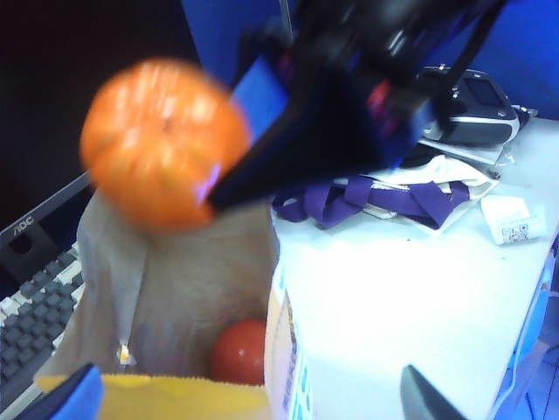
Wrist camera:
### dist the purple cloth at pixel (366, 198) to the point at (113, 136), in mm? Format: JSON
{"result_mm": 430}

